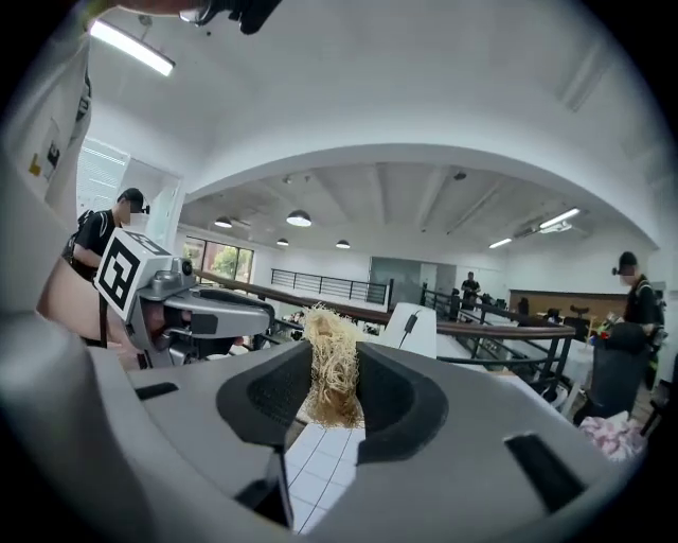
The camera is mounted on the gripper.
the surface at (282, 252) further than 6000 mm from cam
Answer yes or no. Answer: no
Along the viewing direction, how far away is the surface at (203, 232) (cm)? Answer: Roughly 289.8 cm.
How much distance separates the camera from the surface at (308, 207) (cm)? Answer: About 353.1 cm.
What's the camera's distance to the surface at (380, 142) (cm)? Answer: I'd estimate 73.5 cm.
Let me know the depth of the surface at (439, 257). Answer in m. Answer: 3.872 m or so.
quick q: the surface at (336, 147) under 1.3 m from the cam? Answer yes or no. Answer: yes
